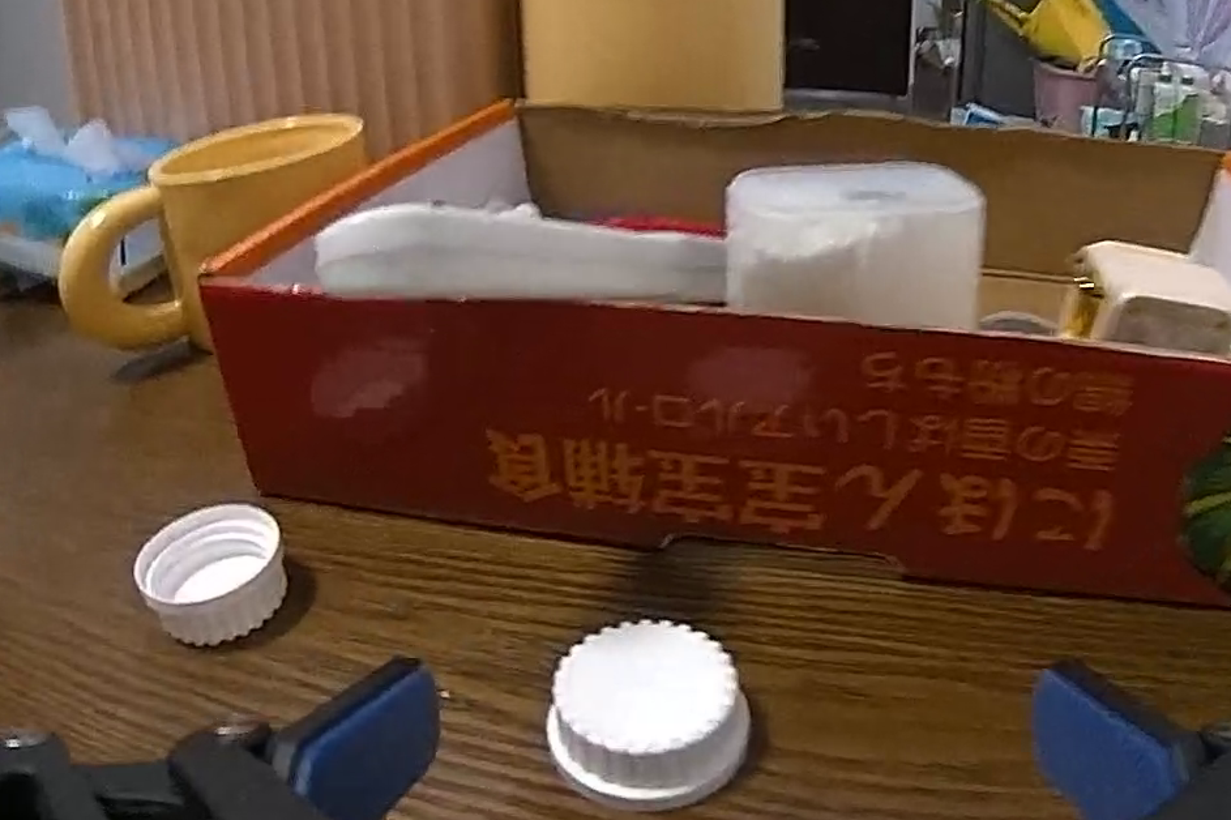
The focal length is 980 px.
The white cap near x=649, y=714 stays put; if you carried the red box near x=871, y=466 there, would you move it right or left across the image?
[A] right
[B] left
[B]
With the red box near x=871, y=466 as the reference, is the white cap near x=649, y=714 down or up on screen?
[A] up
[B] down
[B]
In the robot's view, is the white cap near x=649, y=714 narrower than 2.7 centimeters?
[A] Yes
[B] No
[B]
